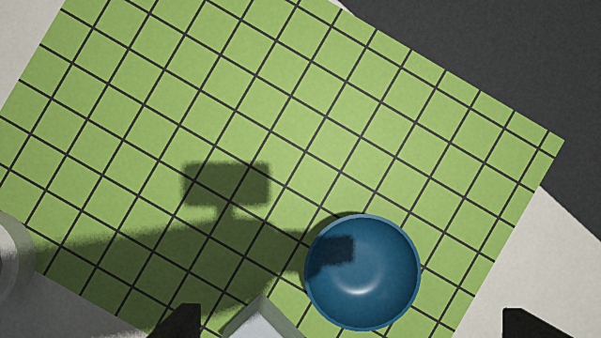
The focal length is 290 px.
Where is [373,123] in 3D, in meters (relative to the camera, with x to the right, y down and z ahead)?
(0.068, -0.042, 0.272)

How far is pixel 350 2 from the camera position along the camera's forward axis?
1137 millimetres

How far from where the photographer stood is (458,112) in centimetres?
27.3

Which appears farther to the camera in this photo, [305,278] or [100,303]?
[100,303]

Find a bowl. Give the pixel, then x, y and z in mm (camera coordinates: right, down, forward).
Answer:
[362,272], at (57, 95, 268)

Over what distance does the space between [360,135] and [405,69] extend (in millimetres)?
75

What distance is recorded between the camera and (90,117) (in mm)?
268

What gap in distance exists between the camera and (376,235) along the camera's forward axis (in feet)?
0.871

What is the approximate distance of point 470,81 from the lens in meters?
1.145

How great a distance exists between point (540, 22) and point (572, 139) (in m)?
0.479

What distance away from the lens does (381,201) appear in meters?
0.272

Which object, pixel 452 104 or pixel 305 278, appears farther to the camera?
pixel 452 104

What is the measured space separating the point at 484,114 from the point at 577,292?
0.625 ft

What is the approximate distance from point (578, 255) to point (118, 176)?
43.6 cm

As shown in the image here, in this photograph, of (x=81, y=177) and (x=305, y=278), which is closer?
(x=305, y=278)

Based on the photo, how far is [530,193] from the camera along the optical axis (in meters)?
0.274

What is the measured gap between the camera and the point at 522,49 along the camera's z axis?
1.148 m

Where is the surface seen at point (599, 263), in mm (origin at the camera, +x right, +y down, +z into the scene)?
(282, 89, 276)
